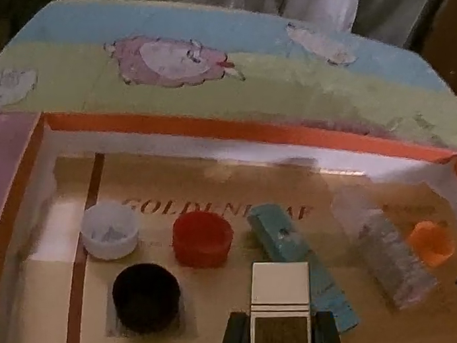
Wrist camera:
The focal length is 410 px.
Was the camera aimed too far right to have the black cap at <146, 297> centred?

yes

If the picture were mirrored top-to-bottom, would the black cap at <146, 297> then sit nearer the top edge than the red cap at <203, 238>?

yes

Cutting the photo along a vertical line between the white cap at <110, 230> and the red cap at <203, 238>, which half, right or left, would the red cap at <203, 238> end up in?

right

